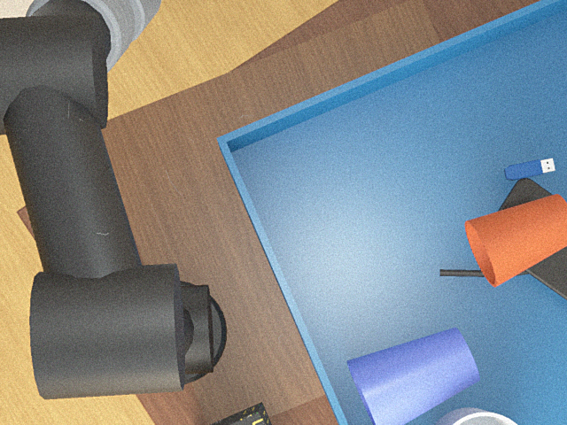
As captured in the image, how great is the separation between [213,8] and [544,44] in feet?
2.925

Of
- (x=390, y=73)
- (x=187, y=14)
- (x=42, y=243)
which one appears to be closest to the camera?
(x=42, y=243)

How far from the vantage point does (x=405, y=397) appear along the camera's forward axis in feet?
3.868

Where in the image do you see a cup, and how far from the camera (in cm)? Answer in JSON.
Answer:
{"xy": [517, 237], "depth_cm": 116.6}

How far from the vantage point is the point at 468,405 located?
4.098 feet

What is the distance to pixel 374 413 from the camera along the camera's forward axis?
3.852 ft

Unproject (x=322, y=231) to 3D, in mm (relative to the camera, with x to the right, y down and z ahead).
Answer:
(38, 18, 1266)

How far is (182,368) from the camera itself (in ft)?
2.528

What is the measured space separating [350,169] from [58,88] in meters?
0.514

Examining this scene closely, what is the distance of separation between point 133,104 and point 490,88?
0.901 meters

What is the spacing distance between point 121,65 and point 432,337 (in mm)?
1015

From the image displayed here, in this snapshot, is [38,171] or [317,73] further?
[317,73]

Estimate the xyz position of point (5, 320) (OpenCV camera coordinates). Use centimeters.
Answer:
(-43.2, 16.7, 203.0)

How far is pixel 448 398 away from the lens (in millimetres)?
1250

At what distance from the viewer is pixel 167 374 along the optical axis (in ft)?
2.438

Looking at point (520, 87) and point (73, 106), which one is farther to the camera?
point (520, 87)

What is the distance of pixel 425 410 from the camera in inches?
47.17

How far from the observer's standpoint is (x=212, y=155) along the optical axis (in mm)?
1277
